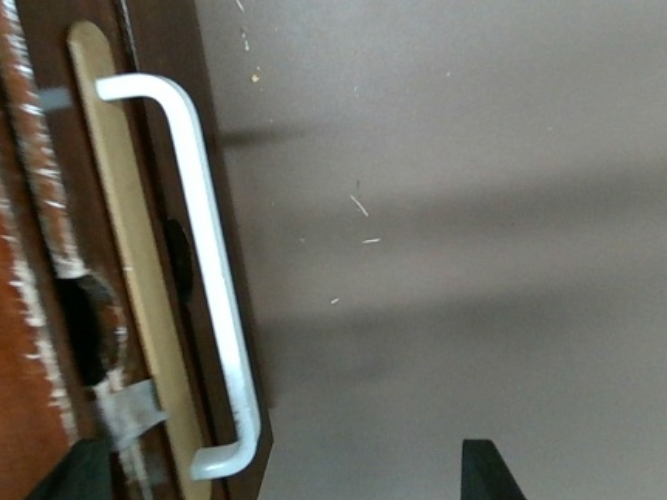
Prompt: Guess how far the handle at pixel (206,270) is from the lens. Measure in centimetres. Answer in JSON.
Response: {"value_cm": 24.0}

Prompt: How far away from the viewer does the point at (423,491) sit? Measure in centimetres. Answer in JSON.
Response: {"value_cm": 43.6}

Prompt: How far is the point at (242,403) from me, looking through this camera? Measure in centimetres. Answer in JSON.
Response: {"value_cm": 24.9}

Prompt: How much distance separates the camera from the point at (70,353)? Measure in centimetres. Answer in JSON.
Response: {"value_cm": 19.1}

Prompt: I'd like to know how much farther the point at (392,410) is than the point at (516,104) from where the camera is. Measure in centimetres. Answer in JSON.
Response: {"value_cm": 6.5}

